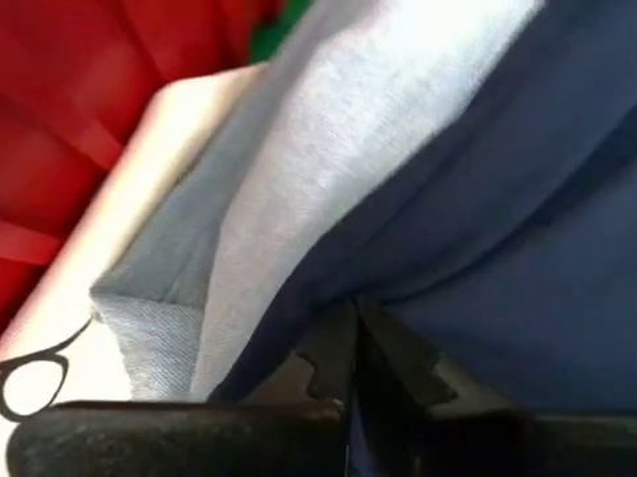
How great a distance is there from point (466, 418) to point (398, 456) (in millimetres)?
27

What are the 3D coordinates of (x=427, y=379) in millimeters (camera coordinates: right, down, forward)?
(16, 21, 65)

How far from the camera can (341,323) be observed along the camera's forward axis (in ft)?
0.286

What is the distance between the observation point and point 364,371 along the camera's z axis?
8.7 cm

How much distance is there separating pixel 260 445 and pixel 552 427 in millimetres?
23

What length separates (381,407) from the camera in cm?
7.6

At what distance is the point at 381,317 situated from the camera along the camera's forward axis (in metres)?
0.091

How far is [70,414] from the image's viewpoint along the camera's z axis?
0.034 metres

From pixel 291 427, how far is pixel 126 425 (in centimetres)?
1.4

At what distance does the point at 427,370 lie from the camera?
6.8 centimetres

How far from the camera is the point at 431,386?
63mm

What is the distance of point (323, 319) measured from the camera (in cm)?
9.0

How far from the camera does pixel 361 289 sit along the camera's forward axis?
0.115m

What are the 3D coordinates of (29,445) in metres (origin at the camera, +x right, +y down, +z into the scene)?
(-0.025, 0.018, 0.035)

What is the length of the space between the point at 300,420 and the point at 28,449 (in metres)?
0.024

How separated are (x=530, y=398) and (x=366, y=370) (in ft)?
0.226

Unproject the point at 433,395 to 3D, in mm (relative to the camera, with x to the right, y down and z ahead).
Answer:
(16, 22, 60)
